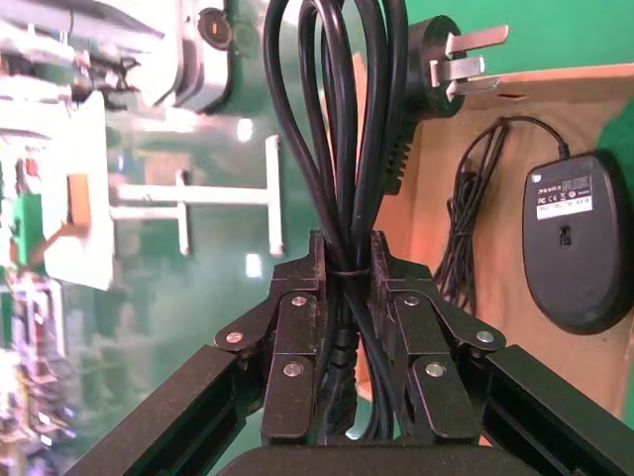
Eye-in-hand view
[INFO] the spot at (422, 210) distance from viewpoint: 35 cm.
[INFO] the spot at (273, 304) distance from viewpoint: 12 cm.
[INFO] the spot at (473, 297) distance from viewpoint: 32 cm.
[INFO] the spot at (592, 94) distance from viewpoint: 24 cm.
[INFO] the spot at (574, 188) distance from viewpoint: 24 cm.
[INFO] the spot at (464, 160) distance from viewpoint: 31 cm.
